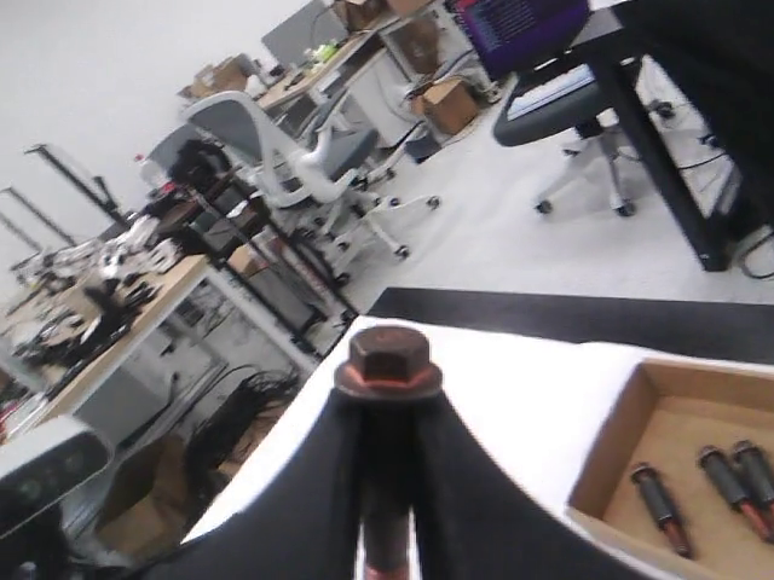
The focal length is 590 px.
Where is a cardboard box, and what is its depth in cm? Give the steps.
Location: (448, 102)
Opposite edges: (431, 87), (464, 126)
Size in pixels = √((464 - 431)² + (126 - 87)²) = 51 px
True size ≈ 28.0 cm
Distance from the camera = focal length · true size / size in pixels = 590 · 28.0 / 51 = 323.9 cm
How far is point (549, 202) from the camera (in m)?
2.228
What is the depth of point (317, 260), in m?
2.582
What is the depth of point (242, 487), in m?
0.808
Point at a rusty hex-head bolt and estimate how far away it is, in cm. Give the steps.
Location: (388, 367)
Opposite edges: (345, 363), (432, 363)
Size in pixels = 432 - 345 = 87 px
True size ≈ 1.6 cm
Distance from the camera = focal length · true size / size in pixels = 590 · 1.6 / 87 = 10.9 cm
